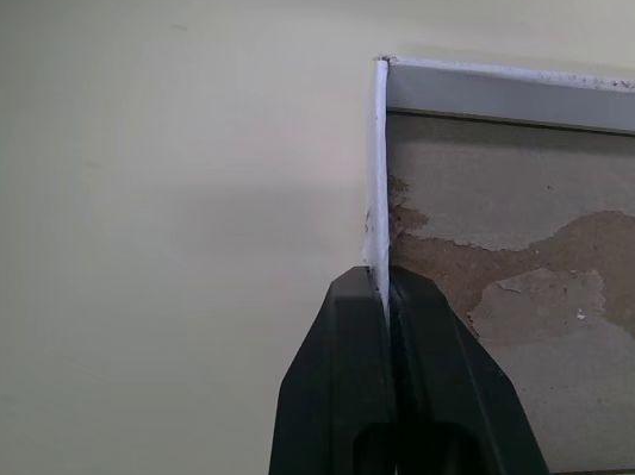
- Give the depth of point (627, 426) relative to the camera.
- 10.8 cm.
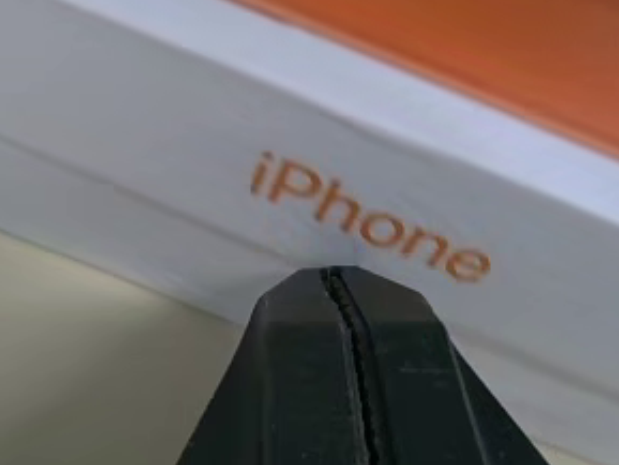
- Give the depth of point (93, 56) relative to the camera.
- 8.3 cm.
